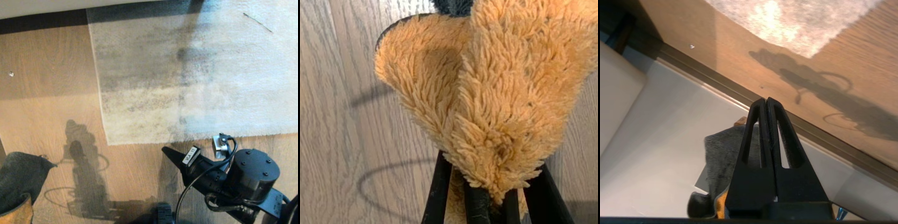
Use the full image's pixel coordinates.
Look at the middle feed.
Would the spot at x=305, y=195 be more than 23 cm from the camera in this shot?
Yes.
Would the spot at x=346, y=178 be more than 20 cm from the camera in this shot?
Yes.
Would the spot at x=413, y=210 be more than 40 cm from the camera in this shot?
Yes.
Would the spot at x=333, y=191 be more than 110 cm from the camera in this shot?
No.
